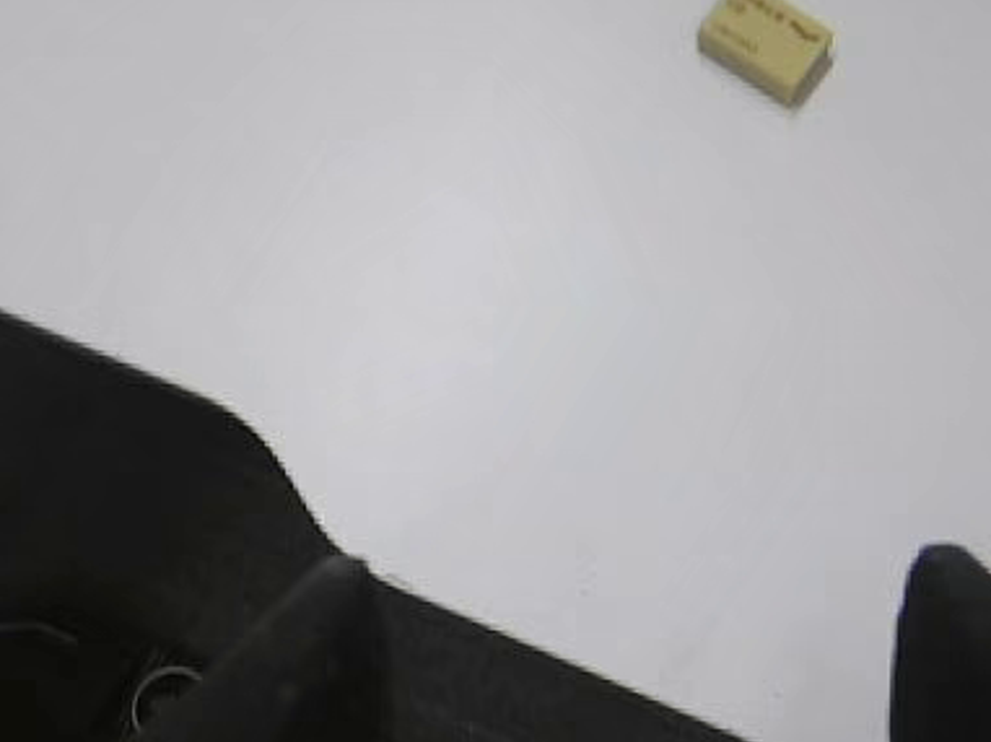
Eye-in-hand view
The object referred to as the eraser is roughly 3.5 centimetres long.
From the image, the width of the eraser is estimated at 2.3 centimetres.
